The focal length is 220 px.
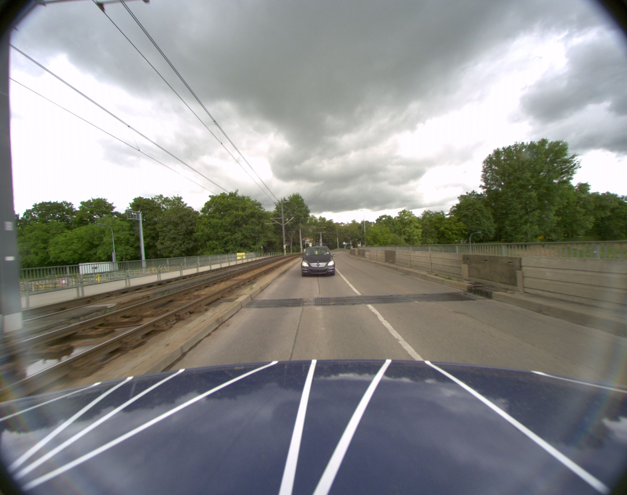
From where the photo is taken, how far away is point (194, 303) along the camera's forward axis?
6935 mm

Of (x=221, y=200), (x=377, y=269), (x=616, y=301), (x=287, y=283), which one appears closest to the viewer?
(x=616, y=301)

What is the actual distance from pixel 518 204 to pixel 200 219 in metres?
90.5

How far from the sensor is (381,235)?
51827mm

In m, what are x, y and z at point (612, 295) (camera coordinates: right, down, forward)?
(4.99, 0.77, 3.70)

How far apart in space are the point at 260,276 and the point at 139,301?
232 inches

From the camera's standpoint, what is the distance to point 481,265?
6.63 metres

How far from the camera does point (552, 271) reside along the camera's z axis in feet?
15.2

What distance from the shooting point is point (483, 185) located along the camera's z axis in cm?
7989

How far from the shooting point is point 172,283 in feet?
38.2

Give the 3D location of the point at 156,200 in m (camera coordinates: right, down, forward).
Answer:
(-42.64, -13.21, 59.24)

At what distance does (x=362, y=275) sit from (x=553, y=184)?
92597 mm

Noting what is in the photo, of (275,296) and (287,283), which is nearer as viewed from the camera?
(275,296)

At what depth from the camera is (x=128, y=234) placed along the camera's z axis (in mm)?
50183

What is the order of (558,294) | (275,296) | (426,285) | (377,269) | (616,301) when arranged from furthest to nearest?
(377,269)
(426,285)
(275,296)
(558,294)
(616,301)

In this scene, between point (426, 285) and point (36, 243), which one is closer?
point (426, 285)

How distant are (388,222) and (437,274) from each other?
56870 millimetres

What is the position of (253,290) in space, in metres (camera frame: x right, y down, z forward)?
(-2.22, 1.46, 8.01)

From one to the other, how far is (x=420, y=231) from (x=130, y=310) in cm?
6593

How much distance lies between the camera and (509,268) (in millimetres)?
5647

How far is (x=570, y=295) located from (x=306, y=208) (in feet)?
206

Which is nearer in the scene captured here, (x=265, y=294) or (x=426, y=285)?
(x=265, y=294)

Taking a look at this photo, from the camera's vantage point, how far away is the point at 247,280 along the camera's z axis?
37.1ft
